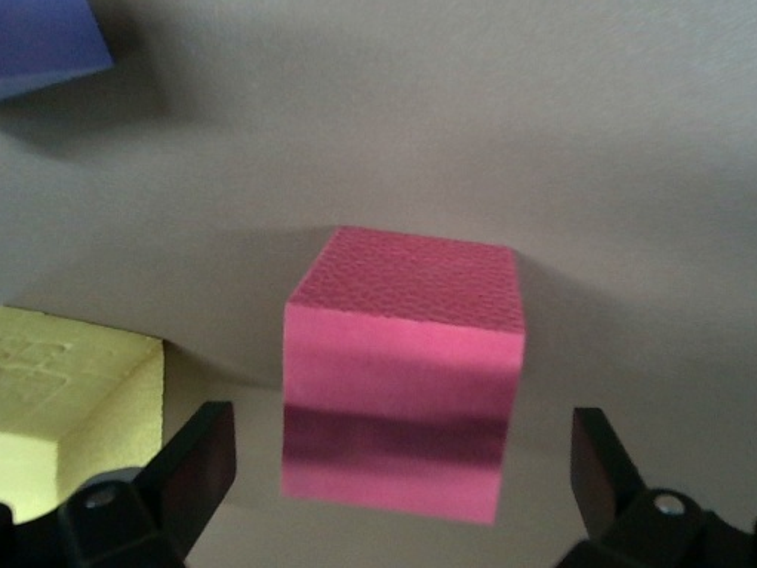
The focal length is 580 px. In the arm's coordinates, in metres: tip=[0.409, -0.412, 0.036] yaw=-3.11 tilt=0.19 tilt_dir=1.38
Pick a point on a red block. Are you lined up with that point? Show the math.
Red block: at (402, 375)
Going straight down, the gripper lands at: (404, 435)
Error right in the picture ≈ 0.003 m
Error up in the picture ≈ 0.032 m
Picture right, in the arm's axes = (cos(yaw), sin(yaw)) = (cos(-3.11), sin(-3.11)) = (-1.000, -0.032)
Picture up, in the arm's axes = (-sin(yaw), cos(yaw)) = (0.032, -1.000)
Move = error right * picture right + error up * picture up = 0.003 * (-1.000, -0.032) + 0.032 * (0.032, -1.000) = (-0.002, -0.032) m
New position = tip + move = (0.409, -0.412) + (-0.002, -0.032) = (0.407, -0.444) m
Length of the move = sqrt((-0.002)^2 + (-0.032)^2) = 0.032 m
Lined up (within 0.02 m)? 0.032 >= 0.02, so no
